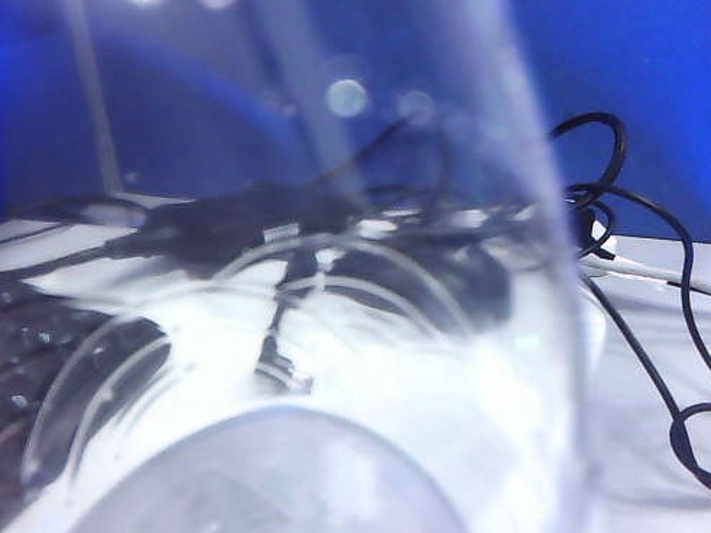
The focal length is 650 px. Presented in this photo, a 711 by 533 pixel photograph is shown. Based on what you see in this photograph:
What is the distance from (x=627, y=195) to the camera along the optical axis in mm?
328

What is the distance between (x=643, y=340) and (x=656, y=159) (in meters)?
0.147

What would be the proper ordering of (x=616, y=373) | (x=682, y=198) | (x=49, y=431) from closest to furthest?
1. (x=49, y=431)
2. (x=616, y=373)
3. (x=682, y=198)

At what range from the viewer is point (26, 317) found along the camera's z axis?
31.0 centimetres

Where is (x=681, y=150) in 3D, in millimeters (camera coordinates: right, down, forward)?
(220, -78, 450)

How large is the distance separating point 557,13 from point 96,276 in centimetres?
34.2

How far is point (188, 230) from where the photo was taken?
404 mm

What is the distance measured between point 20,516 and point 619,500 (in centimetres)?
23.8

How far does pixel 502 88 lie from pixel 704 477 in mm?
297

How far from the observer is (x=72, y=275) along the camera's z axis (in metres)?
0.373

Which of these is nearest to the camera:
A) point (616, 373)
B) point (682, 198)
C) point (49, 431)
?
point (49, 431)

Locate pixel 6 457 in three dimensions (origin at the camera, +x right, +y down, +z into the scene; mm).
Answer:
(-130, 71, 243)

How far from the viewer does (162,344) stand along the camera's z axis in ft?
1.022

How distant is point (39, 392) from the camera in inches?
10.61

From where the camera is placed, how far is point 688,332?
382 mm

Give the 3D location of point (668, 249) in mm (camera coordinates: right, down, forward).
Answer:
(217, -12, 461)

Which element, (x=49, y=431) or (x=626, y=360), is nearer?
(x=49, y=431)

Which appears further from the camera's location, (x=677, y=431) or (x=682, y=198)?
(x=682, y=198)

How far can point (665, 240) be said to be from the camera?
0.471 metres

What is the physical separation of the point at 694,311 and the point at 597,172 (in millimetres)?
125

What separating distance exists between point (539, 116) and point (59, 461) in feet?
1.253

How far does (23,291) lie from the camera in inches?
12.92

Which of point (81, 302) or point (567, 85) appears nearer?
point (81, 302)
